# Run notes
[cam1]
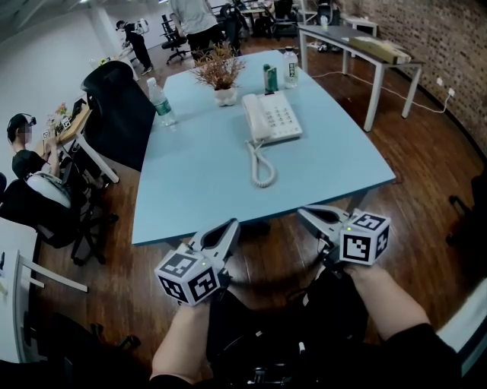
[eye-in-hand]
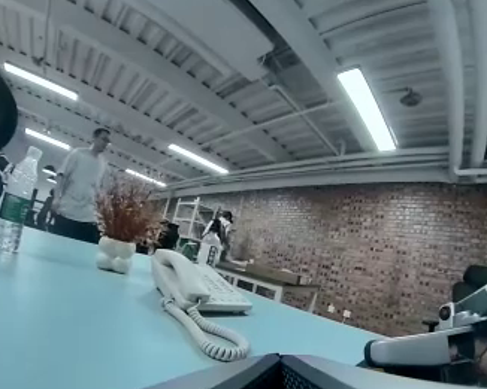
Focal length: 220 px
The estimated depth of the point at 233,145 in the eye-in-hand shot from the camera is 14.4 ft.
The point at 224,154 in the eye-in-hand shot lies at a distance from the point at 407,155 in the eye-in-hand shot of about 11.2 ft.
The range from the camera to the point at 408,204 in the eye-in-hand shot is 8.6 ft.
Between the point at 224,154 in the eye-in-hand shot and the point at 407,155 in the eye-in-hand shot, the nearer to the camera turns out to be the point at 407,155 in the eye-in-hand shot.
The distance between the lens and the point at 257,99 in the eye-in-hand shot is 10.2 ft.
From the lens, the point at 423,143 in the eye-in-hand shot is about 8.3 ft away.
